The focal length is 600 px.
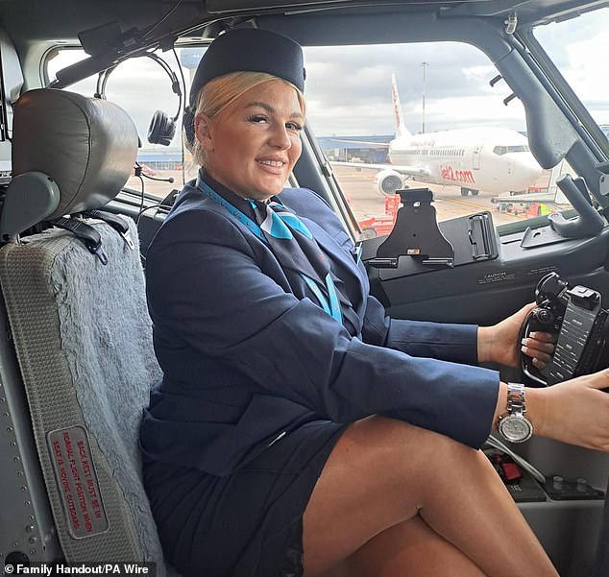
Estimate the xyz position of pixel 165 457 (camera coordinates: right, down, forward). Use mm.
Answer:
(-259, 315, 1124)

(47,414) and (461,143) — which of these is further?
(461,143)

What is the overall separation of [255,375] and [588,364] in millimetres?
684

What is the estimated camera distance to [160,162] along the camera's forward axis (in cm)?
255

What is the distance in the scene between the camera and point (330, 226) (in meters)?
1.61

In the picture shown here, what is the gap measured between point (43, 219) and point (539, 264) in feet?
4.60

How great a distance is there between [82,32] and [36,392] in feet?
4.02

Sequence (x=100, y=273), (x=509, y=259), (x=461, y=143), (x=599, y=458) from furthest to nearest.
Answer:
1. (x=461, y=143)
2. (x=509, y=259)
3. (x=599, y=458)
4. (x=100, y=273)

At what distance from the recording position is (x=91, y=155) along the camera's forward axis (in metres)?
1.08

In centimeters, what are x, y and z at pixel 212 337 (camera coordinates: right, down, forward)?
(-16, 8, 103)

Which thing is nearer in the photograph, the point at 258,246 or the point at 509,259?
the point at 258,246

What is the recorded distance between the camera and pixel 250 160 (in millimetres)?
1203

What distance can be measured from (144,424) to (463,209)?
1419 millimetres

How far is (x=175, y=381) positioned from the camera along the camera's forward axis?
1.15 metres

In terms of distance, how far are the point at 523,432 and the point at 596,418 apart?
0.38 feet

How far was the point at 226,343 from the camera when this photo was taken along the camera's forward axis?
3.35 ft

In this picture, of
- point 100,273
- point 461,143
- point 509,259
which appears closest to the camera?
point 100,273

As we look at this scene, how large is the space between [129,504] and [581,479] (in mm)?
1071

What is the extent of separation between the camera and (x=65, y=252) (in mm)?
1039

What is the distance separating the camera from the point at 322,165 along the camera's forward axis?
2445 mm

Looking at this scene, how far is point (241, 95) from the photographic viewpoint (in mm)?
1187

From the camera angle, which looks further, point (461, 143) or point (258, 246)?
point (461, 143)

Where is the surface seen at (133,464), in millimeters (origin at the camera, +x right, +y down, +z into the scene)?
(-317, 325, 1116)
